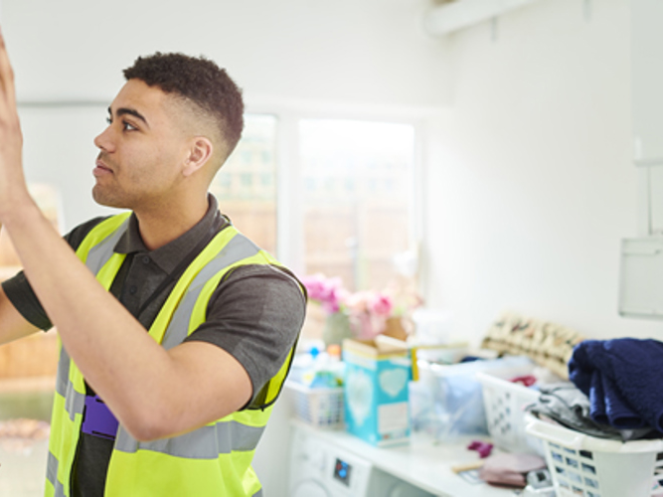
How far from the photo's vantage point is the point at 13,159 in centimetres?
76

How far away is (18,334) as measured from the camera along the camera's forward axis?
1.23 metres

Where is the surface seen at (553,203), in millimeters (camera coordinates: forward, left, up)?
(2524, -803, 164)

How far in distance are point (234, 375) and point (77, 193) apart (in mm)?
1667

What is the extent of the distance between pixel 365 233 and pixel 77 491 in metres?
2.09

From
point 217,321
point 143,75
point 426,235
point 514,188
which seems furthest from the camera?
point 426,235

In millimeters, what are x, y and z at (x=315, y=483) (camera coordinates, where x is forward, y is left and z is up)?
(2350, 55, -807)

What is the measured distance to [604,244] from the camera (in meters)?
2.33

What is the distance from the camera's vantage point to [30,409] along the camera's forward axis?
7.58 ft

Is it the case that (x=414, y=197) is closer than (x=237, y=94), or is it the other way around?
(x=237, y=94)

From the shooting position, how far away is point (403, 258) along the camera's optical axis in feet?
10.0

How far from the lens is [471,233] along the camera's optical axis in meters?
2.90

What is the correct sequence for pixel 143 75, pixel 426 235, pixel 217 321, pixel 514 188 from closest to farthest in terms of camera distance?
pixel 217 321, pixel 143 75, pixel 514 188, pixel 426 235

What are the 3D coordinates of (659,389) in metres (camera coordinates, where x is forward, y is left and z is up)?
(1.51, -0.71, -0.30)

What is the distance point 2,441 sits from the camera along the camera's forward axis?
2.27 metres

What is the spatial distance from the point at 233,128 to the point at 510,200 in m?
1.69

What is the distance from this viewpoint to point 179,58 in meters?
1.19

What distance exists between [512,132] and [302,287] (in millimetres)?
1831

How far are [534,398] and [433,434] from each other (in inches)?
17.0

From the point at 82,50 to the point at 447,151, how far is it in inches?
61.6

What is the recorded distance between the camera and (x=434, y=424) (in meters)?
2.31

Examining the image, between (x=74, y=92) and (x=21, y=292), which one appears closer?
(x=21, y=292)

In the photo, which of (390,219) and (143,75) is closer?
(143,75)
